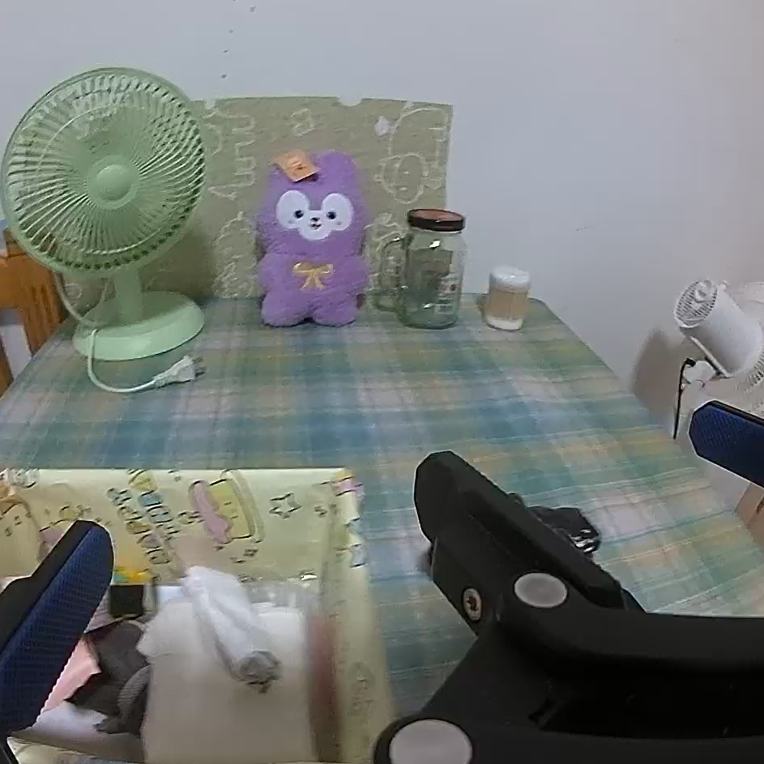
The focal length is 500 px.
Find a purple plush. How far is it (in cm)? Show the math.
Location: (312, 271)
Edge pixels: (259, 239), (362, 237)
Apparent size = sqrt((362 - 259)^2 + (239 - 237)^2) = 103 px
Real size ≈ 12.6 cm
Depth = focal length * real size / apparent size = 500 * 12.6 / 103 = 61.2 cm
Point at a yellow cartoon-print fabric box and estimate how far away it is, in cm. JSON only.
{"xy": [276, 524], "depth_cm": 25.0}
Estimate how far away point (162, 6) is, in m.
0.479
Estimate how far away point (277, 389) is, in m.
0.492
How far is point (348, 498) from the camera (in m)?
0.227
